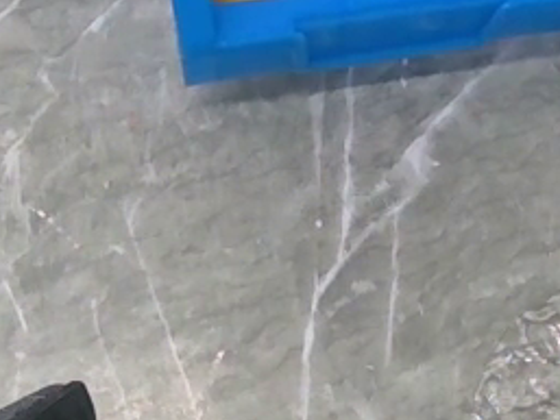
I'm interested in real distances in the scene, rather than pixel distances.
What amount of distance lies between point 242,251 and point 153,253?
0.033 meters

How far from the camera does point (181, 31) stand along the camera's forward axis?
1.046ft

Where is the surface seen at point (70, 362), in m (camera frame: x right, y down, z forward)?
(-0.074, 0.055, 0.346)

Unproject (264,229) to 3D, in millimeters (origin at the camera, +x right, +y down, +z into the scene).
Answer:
(-5, 8, 360)

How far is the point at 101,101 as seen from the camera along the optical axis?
14.60 inches

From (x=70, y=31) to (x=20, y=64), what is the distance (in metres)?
0.022

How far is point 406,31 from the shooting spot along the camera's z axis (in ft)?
1.109

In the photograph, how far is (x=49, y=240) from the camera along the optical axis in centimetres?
35.7

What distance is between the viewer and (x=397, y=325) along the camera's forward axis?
0.353 meters

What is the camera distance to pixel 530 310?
14.00 inches

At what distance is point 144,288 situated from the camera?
0.353 metres

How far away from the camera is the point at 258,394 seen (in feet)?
1.131

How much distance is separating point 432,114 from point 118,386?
0.159 meters

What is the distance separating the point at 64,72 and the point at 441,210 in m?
0.152

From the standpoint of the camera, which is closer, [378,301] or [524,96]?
[378,301]

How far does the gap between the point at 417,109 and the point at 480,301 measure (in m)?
0.080

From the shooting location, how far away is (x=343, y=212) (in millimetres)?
363

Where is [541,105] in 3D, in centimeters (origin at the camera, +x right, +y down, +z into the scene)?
(10.7, -4.2, 37.8)

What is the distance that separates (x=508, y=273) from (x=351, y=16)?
0.115 metres
